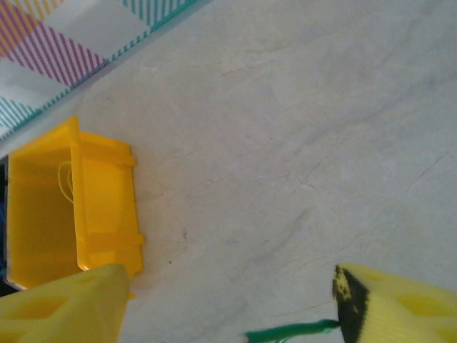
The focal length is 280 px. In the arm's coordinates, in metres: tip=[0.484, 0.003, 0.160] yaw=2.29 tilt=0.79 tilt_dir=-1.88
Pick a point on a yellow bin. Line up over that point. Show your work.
Yellow bin: pixel (58, 237)
Going straight down, the gripper lands at: (316, 249)
Error right in the picture ~ -0.290 m
Error up in the picture ~ 0.008 m
Picture right, in the arm's axes = (cos(yaw), sin(yaw)) = (cos(2.29), sin(2.29)) = (-0.659, 0.752)
Picture up, in the arm's axes = (-sin(yaw), cos(yaw)) = (-0.752, -0.659)
Move = error right * picture right + error up * picture up = -0.290 * (-0.659, 0.752) + 0.008 * (-0.752, -0.659) = (0.185, -0.223) m
Target = tip + move = (0.484, 0.003) + (0.185, -0.223) = (0.669, -0.220) m
Distance to move = sqrt(0.185**2 + (-0.223)**2) = 0.290 m
Lined up already (within 0.02 m)? 0.290 >= 0.02, so no
